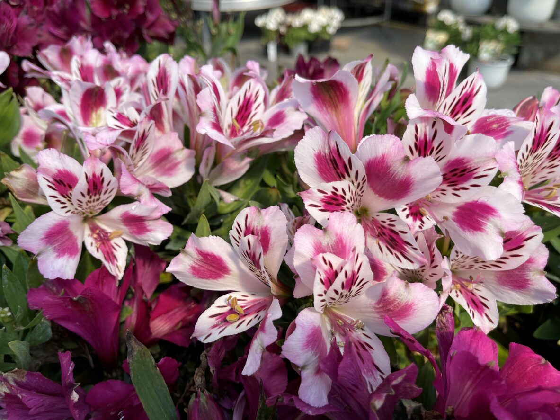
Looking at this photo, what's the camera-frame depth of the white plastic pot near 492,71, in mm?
1947 millimeters

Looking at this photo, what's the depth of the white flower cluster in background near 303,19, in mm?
2317 millimeters

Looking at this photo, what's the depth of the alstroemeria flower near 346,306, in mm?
266 millimeters

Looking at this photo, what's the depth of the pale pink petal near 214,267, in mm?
275 millimeters

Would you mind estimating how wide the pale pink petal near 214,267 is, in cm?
2.3 centimeters

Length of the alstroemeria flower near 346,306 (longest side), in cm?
7.5 centimeters

